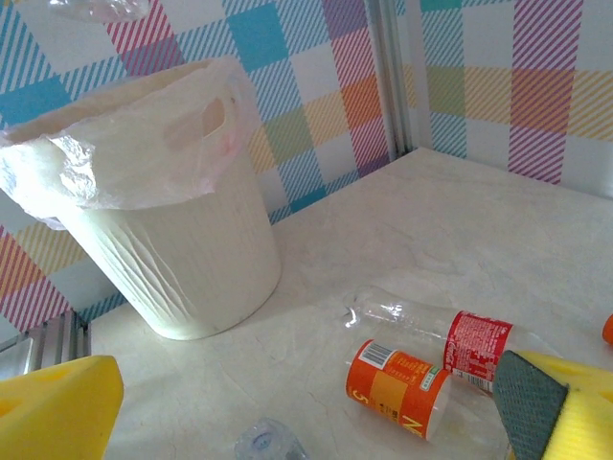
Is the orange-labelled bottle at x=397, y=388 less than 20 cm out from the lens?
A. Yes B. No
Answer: B. No
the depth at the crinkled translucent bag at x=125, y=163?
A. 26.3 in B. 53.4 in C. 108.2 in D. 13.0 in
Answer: D. 13.0 in
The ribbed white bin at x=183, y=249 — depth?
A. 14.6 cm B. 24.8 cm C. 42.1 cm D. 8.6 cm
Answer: C. 42.1 cm
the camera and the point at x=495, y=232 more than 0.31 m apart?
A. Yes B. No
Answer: A. Yes
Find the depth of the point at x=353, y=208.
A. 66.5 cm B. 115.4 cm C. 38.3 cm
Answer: A. 66.5 cm
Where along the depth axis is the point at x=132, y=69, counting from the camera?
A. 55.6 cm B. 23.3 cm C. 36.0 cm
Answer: A. 55.6 cm
